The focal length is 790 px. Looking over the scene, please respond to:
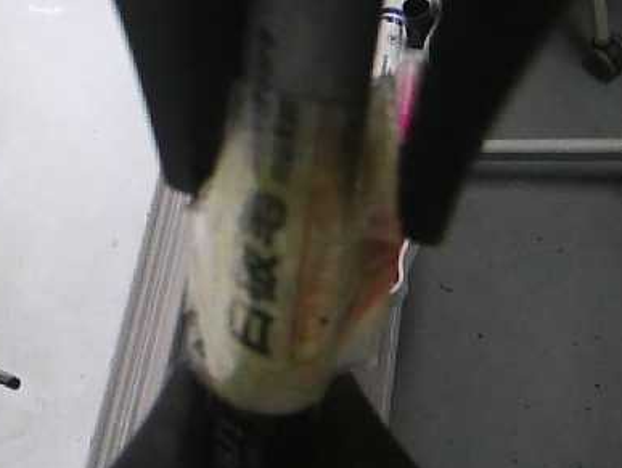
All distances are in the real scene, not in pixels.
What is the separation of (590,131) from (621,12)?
0.19m

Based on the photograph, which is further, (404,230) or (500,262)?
(500,262)

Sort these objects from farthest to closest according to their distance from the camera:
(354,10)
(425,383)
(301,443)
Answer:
1. (425,383)
2. (301,443)
3. (354,10)

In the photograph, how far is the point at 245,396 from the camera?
0.10 m

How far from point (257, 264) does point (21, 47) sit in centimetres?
18.7

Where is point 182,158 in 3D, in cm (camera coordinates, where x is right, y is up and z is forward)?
(-1.4, 0.8, 8.7)

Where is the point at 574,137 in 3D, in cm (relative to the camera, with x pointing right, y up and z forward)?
(35.3, 13.1, 109.0)

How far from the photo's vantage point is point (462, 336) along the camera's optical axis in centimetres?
104.2

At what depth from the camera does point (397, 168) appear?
0.09m

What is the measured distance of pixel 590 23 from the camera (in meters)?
1.14

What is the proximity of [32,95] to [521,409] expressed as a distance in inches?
33.79

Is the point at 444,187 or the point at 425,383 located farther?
the point at 425,383

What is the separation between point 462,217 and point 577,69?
264mm

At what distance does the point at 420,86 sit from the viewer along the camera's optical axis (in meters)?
0.07

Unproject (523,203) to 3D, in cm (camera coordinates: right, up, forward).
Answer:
(28.2, 4.2, 108.0)

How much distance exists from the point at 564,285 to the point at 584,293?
2.4cm

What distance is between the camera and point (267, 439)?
0.10m

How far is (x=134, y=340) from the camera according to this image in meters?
0.25

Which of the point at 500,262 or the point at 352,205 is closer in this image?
the point at 352,205

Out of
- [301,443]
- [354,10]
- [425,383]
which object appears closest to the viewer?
[354,10]

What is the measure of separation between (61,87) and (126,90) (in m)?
0.02

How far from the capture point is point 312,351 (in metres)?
0.09

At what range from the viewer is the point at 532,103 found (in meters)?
1.12
